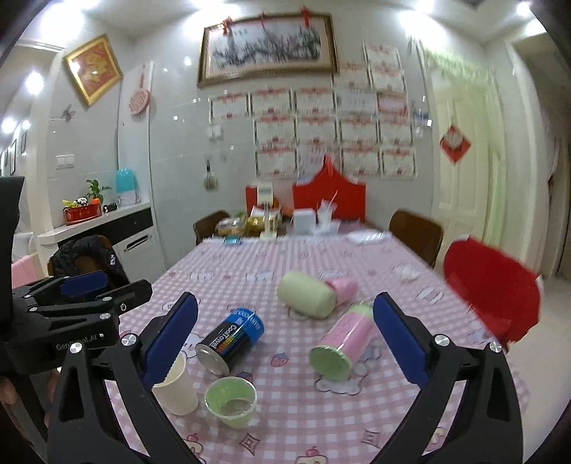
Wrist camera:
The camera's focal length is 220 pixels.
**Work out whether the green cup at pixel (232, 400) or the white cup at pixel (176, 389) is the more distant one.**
green cup

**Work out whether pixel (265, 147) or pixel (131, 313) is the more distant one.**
pixel (265, 147)

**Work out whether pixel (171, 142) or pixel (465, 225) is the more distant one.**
pixel (465, 225)

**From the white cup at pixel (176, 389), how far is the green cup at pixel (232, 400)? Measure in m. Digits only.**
0.09

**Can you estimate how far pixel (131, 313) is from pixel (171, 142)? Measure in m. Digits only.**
1.33

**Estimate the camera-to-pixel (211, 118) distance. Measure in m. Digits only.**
1.29

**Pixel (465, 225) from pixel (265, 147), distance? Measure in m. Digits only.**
2.07

